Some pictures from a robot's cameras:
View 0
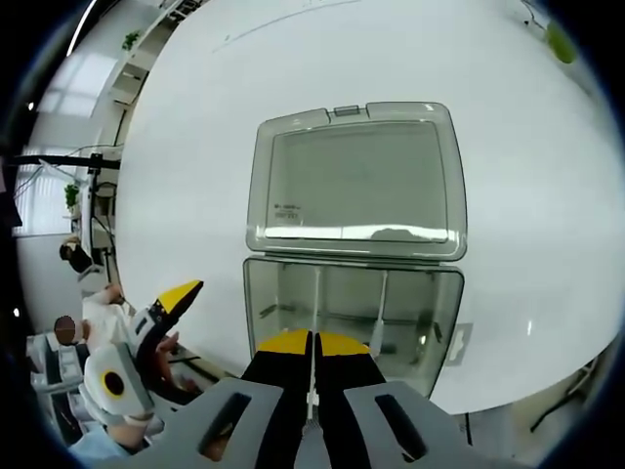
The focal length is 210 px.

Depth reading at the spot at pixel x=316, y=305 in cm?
About 18.6 cm.
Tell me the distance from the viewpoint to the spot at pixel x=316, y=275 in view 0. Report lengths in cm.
About 18.4 cm.
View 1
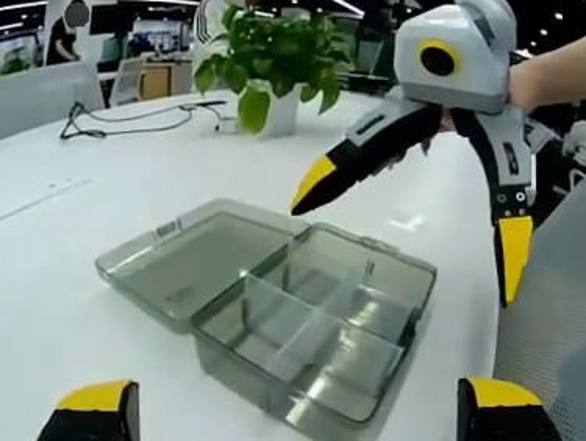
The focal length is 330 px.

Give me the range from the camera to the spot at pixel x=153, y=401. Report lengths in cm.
About 17.0 cm.
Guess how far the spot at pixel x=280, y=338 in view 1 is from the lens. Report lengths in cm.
About 23.1 cm.
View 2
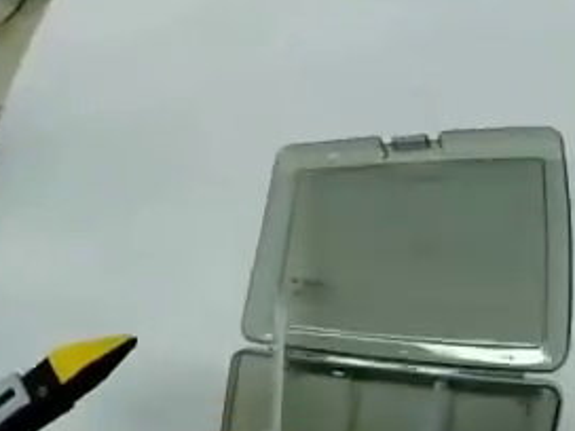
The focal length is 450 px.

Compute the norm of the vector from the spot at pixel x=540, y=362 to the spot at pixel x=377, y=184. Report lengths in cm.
About 12.4 cm.
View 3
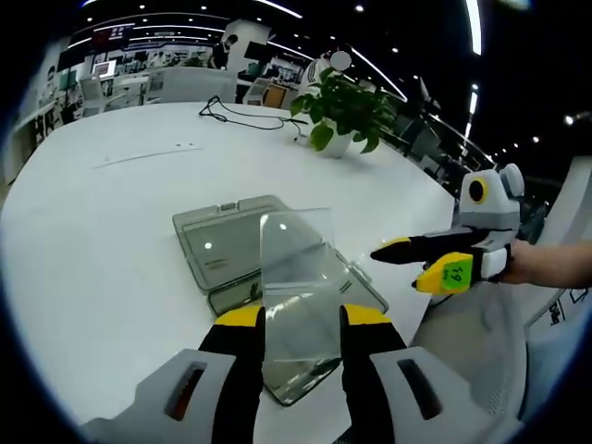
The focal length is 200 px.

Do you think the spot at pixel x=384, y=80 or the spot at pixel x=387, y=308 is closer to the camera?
The spot at pixel x=387, y=308.
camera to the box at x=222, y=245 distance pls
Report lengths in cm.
About 20.9 cm.
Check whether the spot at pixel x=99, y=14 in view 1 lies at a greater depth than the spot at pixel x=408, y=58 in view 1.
Yes.
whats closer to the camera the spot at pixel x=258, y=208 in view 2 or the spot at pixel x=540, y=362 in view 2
The spot at pixel x=540, y=362 in view 2.
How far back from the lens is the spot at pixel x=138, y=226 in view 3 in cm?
About 20.1 cm.
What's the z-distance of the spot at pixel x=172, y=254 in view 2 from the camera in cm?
About 33.0 cm.
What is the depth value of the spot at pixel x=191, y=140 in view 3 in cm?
About 42.7 cm.
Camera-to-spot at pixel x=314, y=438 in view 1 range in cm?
About 16.3 cm.
